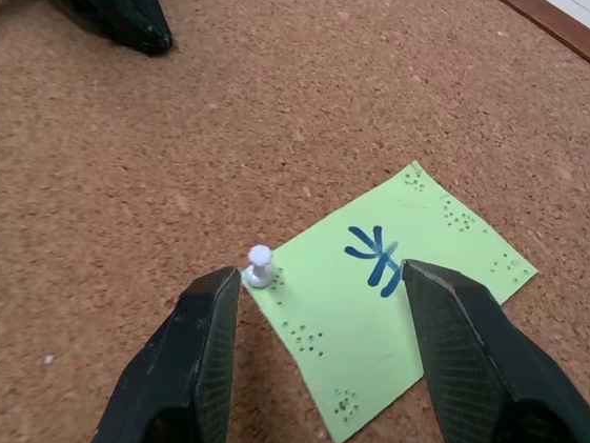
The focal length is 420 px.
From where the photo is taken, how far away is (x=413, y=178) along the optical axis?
0.146m

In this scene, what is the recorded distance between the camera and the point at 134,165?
14.1cm

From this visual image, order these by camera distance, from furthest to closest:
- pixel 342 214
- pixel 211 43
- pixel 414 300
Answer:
pixel 211 43
pixel 342 214
pixel 414 300

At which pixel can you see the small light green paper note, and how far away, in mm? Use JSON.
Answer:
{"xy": [378, 286], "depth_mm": 121}

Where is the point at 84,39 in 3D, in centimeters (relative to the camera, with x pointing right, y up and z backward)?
(-9.3, 8.1, -18.0)

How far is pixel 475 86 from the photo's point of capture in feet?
0.577

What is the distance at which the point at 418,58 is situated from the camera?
0.184 m

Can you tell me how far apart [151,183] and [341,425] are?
0.094 meters

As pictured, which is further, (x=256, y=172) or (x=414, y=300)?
(x=256, y=172)

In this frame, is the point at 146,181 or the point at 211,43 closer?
the point at 146,181

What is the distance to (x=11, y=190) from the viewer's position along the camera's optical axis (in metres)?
0.133

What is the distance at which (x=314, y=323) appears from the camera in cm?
11.4

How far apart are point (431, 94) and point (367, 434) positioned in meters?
0.132

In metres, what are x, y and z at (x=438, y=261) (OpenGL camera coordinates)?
(0.044, -0.012, -0.127)

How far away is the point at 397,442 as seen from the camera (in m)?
0.099

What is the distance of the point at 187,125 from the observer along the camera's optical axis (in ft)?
0.502

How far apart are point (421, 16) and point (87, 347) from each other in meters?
0.201

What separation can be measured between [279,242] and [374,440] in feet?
0.197
